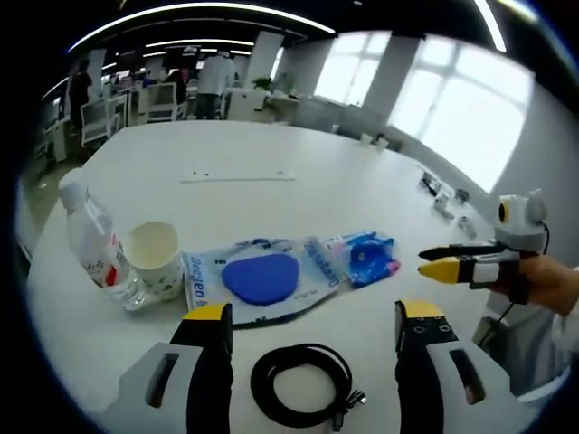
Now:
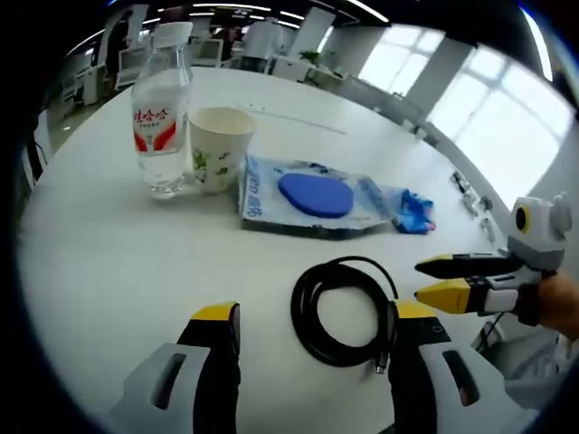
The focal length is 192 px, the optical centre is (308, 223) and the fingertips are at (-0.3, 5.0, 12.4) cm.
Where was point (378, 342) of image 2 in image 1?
[334, 406]
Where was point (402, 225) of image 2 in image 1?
[357, 282]
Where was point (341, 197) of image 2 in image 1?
[285, 274]
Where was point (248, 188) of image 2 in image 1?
[194, 294]
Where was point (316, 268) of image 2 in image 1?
[268, 354]
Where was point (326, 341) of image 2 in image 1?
[284, 412]
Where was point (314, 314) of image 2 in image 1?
[271, 393]
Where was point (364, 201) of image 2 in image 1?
[311, 270]
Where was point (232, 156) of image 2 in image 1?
[169, 277]
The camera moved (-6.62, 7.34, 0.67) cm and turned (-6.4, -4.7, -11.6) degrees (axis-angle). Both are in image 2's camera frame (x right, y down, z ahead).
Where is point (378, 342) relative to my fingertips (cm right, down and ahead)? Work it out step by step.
Match in image 1: (334, 406)
Lens distortion: too large to triangulate
Depth ≈ 14.9 cm
Right of the camera ≈ 6.7 cm
Down from the camera ≈ 11.3 cm
Offset = (right, down, depth) − fingertips = (6.7, 11.3, 14.9) − (-0.3, 5.0, 12.4) = (7.0, 6.3, 2.5) cm
Would closing now pinch that exact spot? no
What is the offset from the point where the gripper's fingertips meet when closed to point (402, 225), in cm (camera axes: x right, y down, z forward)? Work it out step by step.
Match in image 1: (357, 282)
Lens distortion: too large to triangulate
Depth ≈ 28.4 cm
Right of the camera ≈ 15.2 cm
Down from the camera ≈ 0.3 cm
Offset = (right, down, depth) − fingertips = (15.2, 0.3, 28.4) − (-0.3, 5.0, 12.4) = (15.5, -4.7, 16.0) cm
Would closing now pinch that exact spot? no
